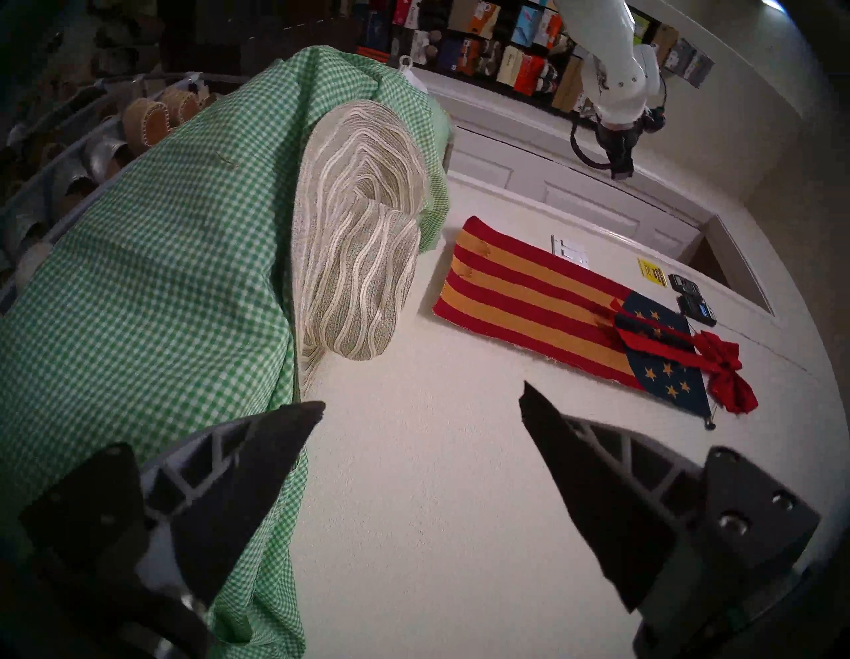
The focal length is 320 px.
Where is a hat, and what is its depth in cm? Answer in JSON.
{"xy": [359, 258], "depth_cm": 32.9}
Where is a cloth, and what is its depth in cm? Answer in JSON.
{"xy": [137, 299], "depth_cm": 18.4}
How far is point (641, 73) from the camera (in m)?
0.334
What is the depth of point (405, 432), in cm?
51.3
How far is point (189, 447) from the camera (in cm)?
7.1
